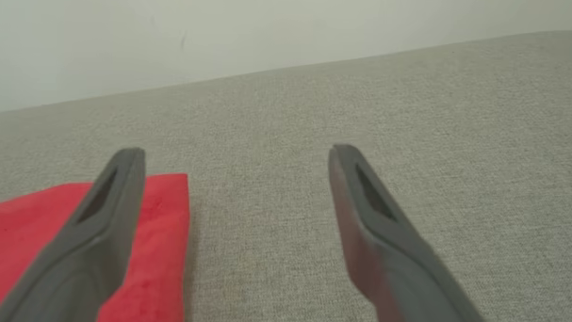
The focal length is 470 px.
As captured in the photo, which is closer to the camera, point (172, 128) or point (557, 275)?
point (557, 275)

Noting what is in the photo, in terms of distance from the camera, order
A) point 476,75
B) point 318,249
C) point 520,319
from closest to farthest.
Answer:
point 520,319
point 318,249
point 476,75

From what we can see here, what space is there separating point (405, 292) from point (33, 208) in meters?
0.232

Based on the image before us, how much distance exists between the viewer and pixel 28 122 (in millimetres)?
429

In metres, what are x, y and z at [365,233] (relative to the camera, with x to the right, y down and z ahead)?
(0.015, 0.013, 0.087)

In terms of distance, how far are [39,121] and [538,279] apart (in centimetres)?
42.2

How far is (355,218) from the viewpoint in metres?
0.091

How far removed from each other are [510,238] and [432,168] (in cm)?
6.5

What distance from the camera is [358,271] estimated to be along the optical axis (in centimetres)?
9.1

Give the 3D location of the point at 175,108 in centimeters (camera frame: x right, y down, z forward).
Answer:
(-10.0, -4.8, 41.3)

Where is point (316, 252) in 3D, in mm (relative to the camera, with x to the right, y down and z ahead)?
(16, 47, 243)

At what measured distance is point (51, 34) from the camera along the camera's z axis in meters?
0.607

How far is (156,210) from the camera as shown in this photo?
0.778ft

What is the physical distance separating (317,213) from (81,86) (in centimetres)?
51.0

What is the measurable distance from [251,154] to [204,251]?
0.092 meters

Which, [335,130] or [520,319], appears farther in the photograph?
[335,130]

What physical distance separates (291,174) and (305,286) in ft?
0.290

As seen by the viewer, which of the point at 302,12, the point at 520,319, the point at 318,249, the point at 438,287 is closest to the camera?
the point at 438,287

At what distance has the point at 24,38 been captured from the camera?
608mm

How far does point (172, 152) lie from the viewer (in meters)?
0.339

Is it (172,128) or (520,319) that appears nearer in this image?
(520,319)

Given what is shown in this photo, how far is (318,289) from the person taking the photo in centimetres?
22.5

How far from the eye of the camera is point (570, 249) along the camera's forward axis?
0.230 meters
